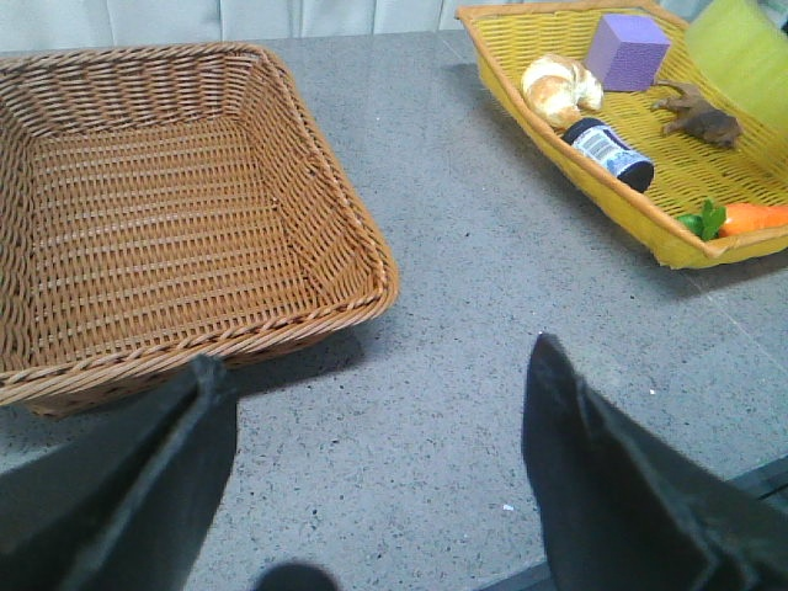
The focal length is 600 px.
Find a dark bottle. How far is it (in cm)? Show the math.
Pixel: (589, 136)
Opposite edges: (573, 124), (652, 179)
Apparent size = sqrt((652 - 573)^2 + (179 - 124)^2) = 96 px
True size: about 8.4 cm
Distance = focal length * true size / apparent size = 600 * 8.4 / 96 = 52.5 cm
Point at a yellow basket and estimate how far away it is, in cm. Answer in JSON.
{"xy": [512, 33], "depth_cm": 67.0}
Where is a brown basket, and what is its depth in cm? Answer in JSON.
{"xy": [185, 218], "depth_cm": 44.7}
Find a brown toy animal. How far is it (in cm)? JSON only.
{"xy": [702, 120], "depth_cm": 62.7}
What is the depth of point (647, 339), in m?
0.434
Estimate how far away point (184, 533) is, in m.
0.089
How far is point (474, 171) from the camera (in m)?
0.566
